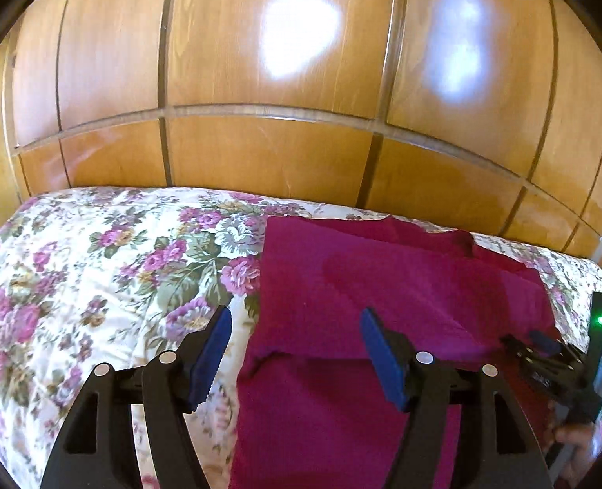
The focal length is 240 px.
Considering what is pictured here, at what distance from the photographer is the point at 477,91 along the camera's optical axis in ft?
0.936

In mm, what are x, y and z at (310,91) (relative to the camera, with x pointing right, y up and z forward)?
(17, 248, 339)

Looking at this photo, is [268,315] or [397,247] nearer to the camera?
[268,315]

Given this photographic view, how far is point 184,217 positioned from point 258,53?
0.287 meters

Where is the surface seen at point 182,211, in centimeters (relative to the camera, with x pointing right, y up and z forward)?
(-17.5, 5.0, 32.7)

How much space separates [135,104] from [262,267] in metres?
0.432

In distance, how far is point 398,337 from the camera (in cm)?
8.5

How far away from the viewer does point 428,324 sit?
7.60 inches

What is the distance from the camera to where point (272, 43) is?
0.287m

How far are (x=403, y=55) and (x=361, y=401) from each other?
0.460m

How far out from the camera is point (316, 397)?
0.505 feet

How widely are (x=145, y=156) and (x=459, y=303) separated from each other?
59.5cm

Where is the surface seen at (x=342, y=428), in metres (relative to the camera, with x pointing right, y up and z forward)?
(0.031, -0.131, 0.135)

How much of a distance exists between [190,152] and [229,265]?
0.938 feet

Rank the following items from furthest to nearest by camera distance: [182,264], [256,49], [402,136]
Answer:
[402,136] > [256,49] > [182,264]

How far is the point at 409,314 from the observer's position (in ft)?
0.660

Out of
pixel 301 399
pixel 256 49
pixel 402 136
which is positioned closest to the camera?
pixel 301 399

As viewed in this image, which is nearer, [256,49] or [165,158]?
[256,49]

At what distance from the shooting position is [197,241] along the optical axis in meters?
0.283

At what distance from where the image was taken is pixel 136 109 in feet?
1.145

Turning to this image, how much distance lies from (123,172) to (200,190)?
0.786 feet

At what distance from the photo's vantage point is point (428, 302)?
0.210 m

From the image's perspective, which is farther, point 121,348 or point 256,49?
point 256,49
